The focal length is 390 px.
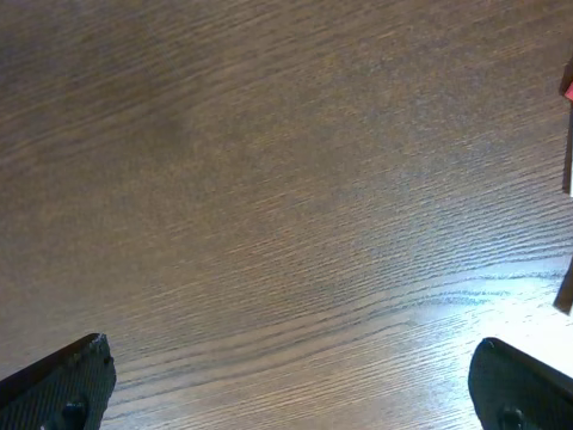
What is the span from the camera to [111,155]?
239 millimetres

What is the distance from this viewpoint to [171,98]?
0.760 ft

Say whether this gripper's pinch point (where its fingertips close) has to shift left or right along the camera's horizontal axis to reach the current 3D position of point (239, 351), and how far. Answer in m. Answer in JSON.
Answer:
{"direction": "left", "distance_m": 0.032}

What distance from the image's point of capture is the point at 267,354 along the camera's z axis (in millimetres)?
252

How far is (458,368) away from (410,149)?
14.3cm

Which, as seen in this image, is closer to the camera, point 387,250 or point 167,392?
point 387,250

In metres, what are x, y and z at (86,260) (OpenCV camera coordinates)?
(-0.129, 0.030, 0.250)

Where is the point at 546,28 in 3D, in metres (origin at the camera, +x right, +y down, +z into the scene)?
(0.146, -0.105, 0.213)

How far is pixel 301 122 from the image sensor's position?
229 millimetres

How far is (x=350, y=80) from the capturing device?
224 millimetres

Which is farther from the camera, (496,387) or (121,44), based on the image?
(121,44)

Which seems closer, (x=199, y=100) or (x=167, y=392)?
(x=199, y=100)

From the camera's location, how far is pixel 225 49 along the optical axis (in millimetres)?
226

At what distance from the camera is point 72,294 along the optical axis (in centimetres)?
25.4

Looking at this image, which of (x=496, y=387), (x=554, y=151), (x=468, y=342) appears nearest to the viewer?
(x=496, y=387)

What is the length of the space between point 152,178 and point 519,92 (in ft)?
0.733

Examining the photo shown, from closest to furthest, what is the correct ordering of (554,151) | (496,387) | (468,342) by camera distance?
(496,387) → (554,151) → (468,342)

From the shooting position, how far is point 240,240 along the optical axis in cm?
24.2

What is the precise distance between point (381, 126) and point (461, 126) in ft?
0.153

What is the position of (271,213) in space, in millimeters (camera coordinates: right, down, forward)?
(-9, -1, 238)

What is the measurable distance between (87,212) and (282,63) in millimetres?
152

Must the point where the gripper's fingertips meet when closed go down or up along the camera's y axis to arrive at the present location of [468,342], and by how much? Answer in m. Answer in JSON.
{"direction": "down", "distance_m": 0.046}

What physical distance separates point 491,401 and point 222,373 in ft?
0.661

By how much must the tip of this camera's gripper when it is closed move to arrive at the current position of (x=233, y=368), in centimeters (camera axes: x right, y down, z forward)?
(-3.6, 6.6, 16.0)

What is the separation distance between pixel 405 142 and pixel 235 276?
13.2 cm

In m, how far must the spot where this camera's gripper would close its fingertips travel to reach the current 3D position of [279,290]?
0.151

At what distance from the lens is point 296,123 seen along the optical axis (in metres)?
0.230
